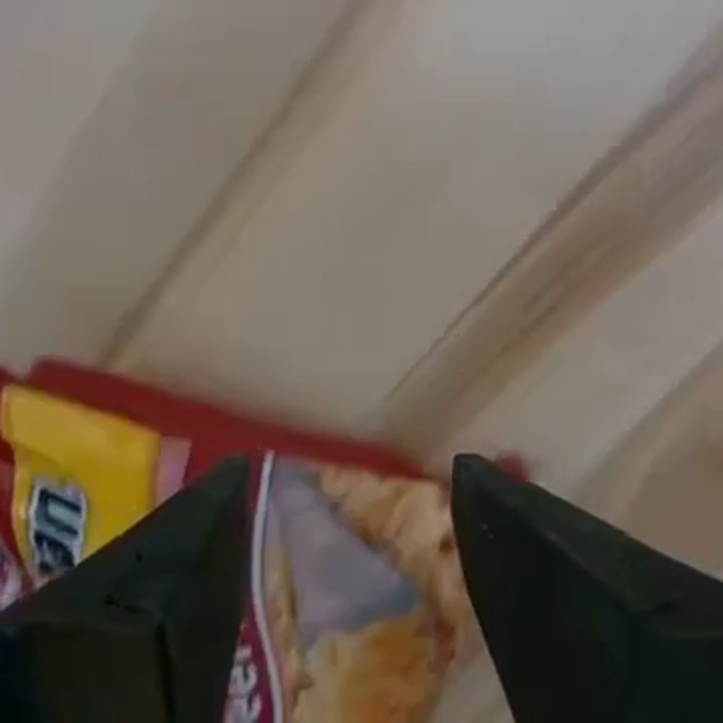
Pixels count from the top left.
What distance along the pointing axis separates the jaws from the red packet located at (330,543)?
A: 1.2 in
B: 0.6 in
B
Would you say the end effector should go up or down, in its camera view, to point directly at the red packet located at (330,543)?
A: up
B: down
B
